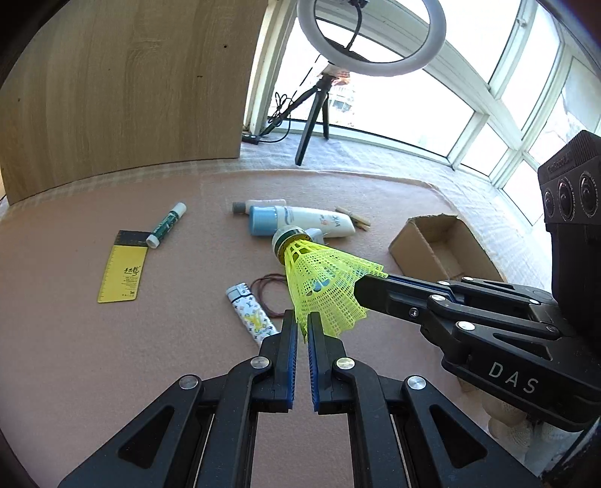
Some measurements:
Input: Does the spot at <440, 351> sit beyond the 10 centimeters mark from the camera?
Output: Yes.
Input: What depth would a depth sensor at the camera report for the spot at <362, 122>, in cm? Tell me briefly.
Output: Roughly 61.4 centimeters.
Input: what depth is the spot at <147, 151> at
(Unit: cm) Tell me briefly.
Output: Maybe 29.8 centimeters.
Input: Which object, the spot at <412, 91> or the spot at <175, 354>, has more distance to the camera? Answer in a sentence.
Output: The spot at <412, 91> is deeper.
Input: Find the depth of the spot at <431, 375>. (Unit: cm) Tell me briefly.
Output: Roughly 22.4 centimeters.
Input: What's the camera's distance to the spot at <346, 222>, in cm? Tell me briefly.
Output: 31.5 centimeters from the camera.
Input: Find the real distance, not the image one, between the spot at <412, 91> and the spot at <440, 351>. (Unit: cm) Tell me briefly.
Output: Roughly 75.0 centimeters in a straight line.
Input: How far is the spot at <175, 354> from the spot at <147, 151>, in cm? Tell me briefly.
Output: About 32.8 centimeters apart.
